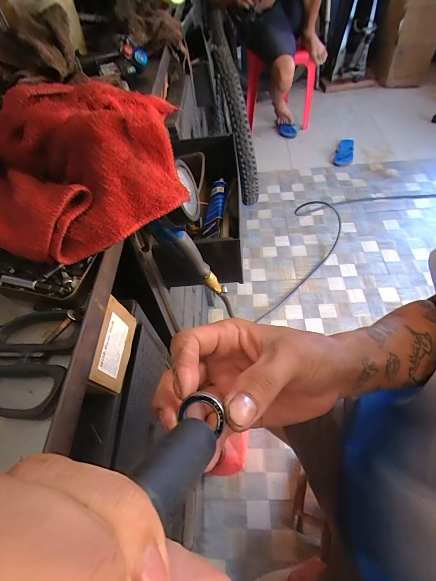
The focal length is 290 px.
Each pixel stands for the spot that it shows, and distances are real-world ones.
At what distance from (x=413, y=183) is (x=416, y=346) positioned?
5.667 ft

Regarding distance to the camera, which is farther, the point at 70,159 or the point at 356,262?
the point at 356,262

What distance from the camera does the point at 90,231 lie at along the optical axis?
0.733 feet

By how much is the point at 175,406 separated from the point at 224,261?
0.401 metres

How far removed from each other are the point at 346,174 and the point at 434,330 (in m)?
1.639

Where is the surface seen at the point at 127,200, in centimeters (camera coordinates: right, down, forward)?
(-7.2, -7.1, 22.7)

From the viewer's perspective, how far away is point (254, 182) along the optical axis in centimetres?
124.4

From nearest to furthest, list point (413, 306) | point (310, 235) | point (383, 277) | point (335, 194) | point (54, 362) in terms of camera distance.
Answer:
1. point (54, 362)
2. point (413, 306)
3. point (383, 277)
4. point (310, 235)
5. point (335, 194)

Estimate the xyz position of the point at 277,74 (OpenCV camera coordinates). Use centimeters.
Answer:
(28.6, -104.1, 138.8)

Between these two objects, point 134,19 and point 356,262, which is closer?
point 134,19

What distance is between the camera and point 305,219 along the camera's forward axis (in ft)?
4.991

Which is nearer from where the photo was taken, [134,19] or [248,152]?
[134,19]

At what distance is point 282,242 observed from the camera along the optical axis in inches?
57.18

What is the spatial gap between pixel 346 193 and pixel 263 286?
0.807 meters

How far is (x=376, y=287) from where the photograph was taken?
4.154 feet

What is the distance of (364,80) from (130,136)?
104.84 inches

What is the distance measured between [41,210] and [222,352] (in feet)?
0.568

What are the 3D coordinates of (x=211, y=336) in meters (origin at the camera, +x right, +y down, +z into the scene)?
(-0.005, 0.032, 0.202)

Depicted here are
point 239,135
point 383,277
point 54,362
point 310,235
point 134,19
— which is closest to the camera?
point 54,362

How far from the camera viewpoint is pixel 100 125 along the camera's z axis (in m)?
0.220

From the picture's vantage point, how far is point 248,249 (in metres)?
1.429

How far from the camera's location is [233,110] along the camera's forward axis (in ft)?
3.434

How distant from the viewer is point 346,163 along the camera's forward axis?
5.679 ft
